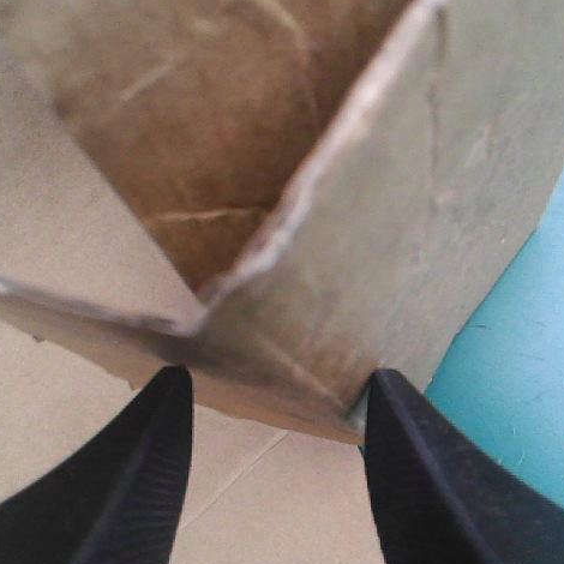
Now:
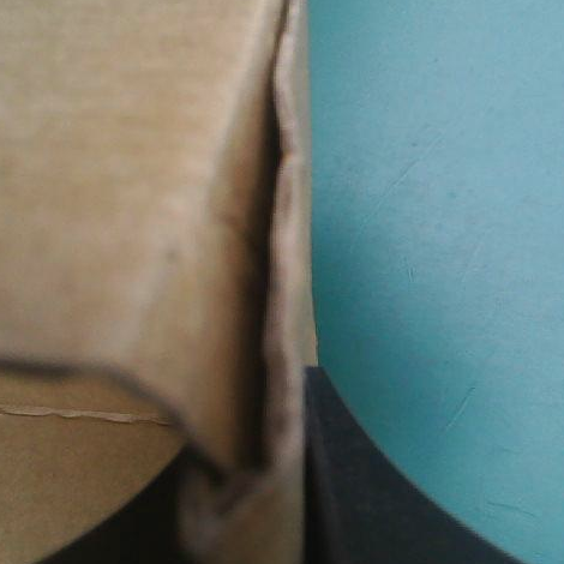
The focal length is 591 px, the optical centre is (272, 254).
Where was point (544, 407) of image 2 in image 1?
out of view
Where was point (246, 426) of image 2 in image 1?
on the gripper
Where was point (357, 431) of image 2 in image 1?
on the gripper
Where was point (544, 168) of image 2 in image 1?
out of view
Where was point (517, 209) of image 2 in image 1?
out of view
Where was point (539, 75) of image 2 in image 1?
out of view
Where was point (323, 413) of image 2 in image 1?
on the gripper
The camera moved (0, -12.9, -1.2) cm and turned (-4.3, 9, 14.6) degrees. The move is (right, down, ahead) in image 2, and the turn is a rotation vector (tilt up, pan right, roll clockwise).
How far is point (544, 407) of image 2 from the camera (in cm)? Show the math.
Match in image 1: out of view, so can't triangulate
Depth ≈ 23.6 cm
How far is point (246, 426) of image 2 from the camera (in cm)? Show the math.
Match in image 1: it moves with the camera, so can't triangulate
Depth ≈ 9.4 cm
